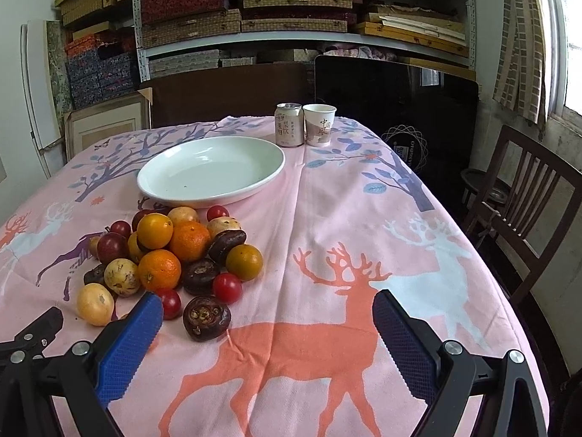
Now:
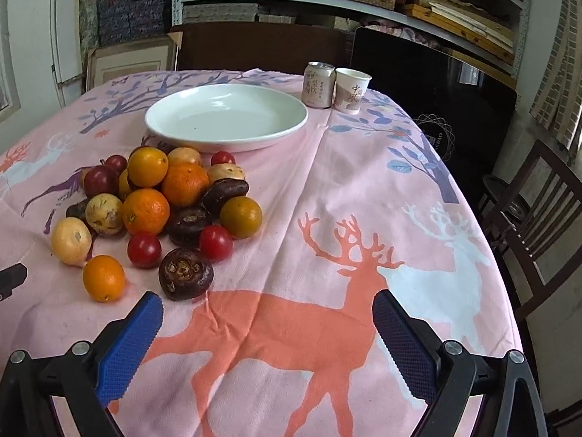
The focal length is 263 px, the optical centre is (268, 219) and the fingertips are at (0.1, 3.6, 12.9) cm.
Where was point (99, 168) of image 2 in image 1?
[108, 236]
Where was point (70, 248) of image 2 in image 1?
[97, 311]
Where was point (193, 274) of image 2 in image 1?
[214, 317]
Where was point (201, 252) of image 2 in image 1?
[216, 297]
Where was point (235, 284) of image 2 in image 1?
[250, 319]
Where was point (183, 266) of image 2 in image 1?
[204, 311]
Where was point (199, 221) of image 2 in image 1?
[208, 271]
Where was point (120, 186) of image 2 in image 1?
[130, 249]
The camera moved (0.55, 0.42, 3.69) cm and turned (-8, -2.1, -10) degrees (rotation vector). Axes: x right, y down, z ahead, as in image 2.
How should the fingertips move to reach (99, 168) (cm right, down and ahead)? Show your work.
Same point in image 1: (108, 236)
Lens distortion: too large to triangulate
Depth by eye ≈ 22.8 cm
Right of the camera ≈ -17.6 cm
Down from the camera ≈ -5.4 cm
Offset = (right, down, depth) − fingertips = (-17.6, -5.4, 22.8) − (0.1, 3.6, 12.9) = (-17.7, -9.0, 9.9) cm
Between the fingers? no
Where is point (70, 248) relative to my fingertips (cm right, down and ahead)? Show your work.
Same point in image 1: (97, 311)
Lens distortion: too large to triangulate
Depth by eye ≈ 18.1 cm
Right of the camera ≈ -17.4 cm
Down from the camera ≈ 2.5 cm
Offset = (right, down, depth) − fingertips = (-17.4, 2.5, 18.1) − (0.1, 3.6, 12.9) = (-17.5, -1.1, 5.2) cm
Between the fingers? no
